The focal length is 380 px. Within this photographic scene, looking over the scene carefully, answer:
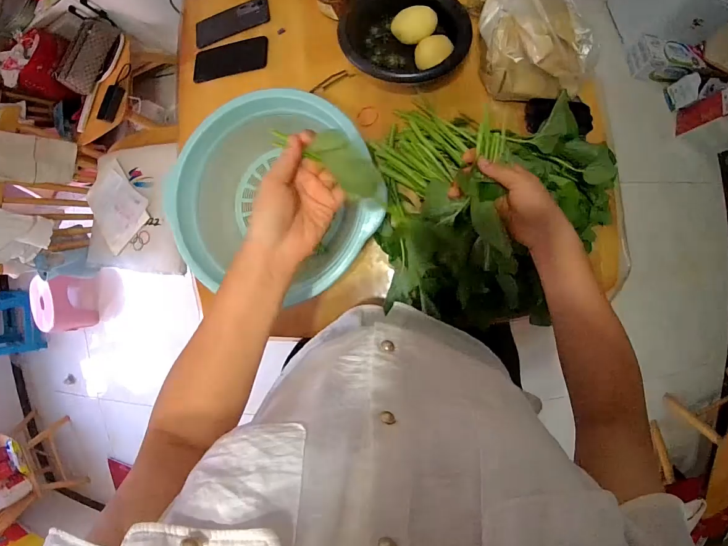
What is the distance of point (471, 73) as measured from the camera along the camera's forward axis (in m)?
0.561

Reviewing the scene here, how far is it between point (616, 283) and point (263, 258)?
0.574m

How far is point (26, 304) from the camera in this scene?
155.1 cm

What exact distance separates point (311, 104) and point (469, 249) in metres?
0.286

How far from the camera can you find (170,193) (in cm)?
52.5

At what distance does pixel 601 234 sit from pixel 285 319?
547 mm

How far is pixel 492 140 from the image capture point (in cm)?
39.9

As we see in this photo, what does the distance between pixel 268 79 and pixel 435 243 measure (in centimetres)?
45.8

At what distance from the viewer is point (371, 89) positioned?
1.920 feet

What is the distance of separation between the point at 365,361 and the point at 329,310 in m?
0.343

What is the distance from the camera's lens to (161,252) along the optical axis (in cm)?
98.4

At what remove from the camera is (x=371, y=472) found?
182 mm

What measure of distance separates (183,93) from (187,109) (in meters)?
0.043

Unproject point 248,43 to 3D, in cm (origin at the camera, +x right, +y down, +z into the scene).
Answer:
(-21.8, -44.6, 61.3)

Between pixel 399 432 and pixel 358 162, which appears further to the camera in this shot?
pixel 358 162

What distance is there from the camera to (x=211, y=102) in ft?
2.044

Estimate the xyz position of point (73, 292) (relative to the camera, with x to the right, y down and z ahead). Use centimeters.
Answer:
(-145.0, 9.5, 148.9)

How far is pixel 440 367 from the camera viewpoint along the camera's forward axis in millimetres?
277

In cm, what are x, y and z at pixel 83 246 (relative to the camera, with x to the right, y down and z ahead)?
(-90.9, -8.9, 98.6)
